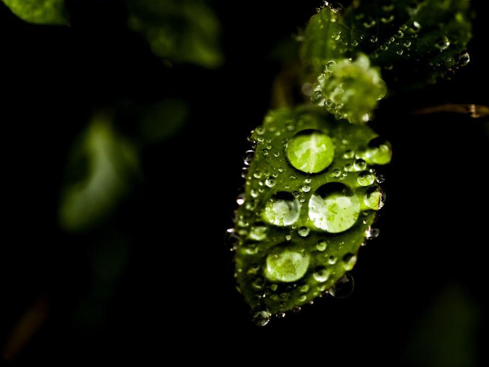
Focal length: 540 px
Has the large water droplet located at x=334, y=208 got more than 7.5 cm of space between it and the camera? Answer yes or no.
=> No
i need the depth for the green leaf located at x=303, y=207
Report lengths in cm. No need to be exact.
=> 5 cm
Give me the depth of the reflective water bead located at x=286, y=263. Report lengths in cm. No need to be exact.
=> 5 cm
